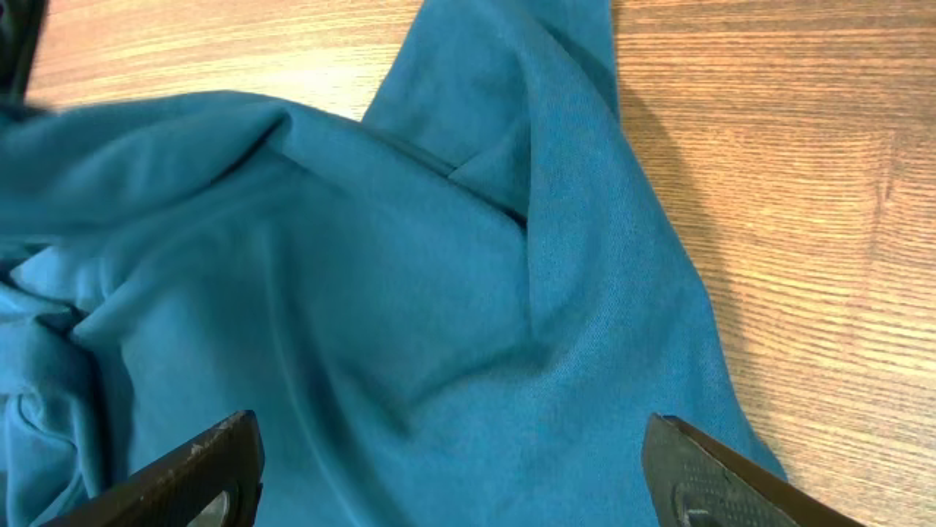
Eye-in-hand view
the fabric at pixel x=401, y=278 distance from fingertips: 18.2 centimetres
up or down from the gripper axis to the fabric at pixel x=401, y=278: down
